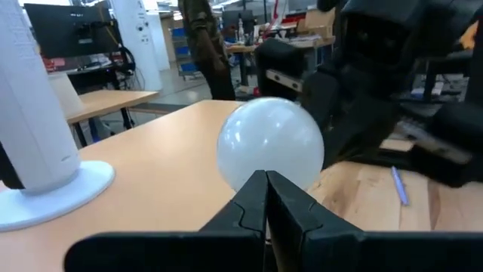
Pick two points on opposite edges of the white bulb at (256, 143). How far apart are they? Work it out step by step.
True size ≈ 5.4 cm
Edges: (217, 145), (323, 142)
Size in the image = √((323 - 217)² + (145 - 142)²) = 106 px
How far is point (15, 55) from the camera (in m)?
0.506
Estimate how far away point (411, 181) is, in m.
0.541
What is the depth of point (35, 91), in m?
0.547
